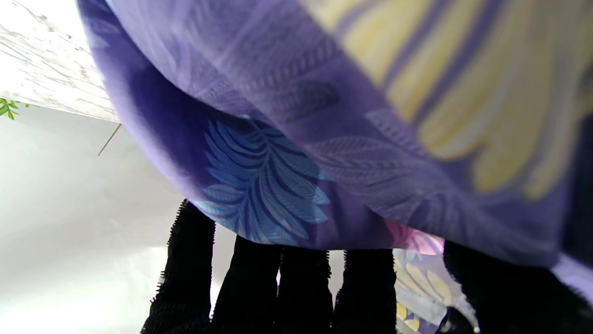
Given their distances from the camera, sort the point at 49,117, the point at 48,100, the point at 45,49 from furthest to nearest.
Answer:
the point at 49,117 > the point at 48,100 > the point at 45,49

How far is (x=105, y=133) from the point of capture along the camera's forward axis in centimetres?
52.2

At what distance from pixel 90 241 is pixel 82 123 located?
0.235 meters

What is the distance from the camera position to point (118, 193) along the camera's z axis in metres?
0.524

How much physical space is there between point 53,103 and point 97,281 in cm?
34.6

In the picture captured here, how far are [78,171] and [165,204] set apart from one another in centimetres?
17.2

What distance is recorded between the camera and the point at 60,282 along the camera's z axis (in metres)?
0.466

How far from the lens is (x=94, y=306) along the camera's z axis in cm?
49.6

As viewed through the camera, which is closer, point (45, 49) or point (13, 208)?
point (45, 49)

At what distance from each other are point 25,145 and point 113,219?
0.202 m

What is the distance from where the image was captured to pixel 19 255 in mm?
444

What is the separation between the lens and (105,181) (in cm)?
51.6

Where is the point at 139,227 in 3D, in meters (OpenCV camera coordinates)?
(-0.317, 0.121, 0.531)

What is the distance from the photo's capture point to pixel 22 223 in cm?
45.0

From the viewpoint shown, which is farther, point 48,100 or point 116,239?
point 116,239

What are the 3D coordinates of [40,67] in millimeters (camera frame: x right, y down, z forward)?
(-222, -90, 220)

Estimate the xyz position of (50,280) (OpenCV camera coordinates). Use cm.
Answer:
(-44.2, 20.5, 45.9)

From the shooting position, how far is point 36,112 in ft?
1.513

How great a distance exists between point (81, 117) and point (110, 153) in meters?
0.086

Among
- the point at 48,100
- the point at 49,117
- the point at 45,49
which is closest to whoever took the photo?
the point at 45,49

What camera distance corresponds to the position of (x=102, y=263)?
0.497 metres

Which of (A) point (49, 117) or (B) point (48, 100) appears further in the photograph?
(A) point (49, 117)

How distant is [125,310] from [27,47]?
539mm
